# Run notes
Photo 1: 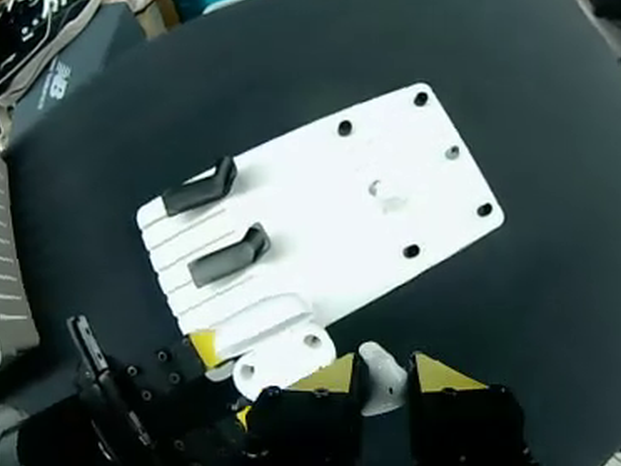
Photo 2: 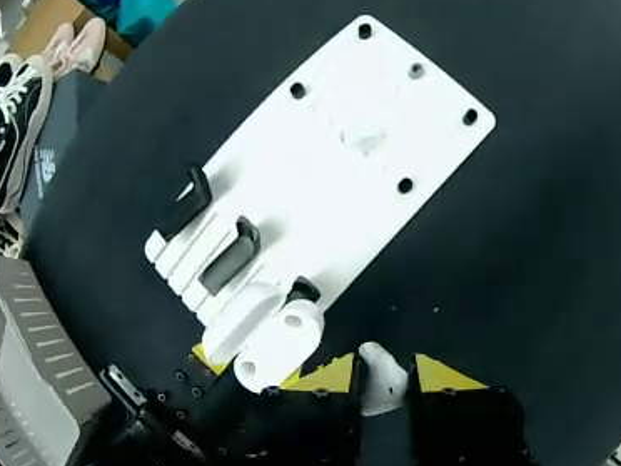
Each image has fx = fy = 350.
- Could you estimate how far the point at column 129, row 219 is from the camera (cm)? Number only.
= 32.4
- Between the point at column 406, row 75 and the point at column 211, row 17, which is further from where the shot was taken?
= point at column 211, row 17
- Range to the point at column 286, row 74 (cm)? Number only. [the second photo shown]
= 29.6
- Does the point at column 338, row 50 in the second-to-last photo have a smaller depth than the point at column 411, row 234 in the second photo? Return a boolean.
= false
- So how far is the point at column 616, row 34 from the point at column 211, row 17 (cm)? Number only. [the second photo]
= 45.1
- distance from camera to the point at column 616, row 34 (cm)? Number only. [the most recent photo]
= 23.1
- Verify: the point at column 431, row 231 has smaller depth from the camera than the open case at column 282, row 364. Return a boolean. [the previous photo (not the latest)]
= false
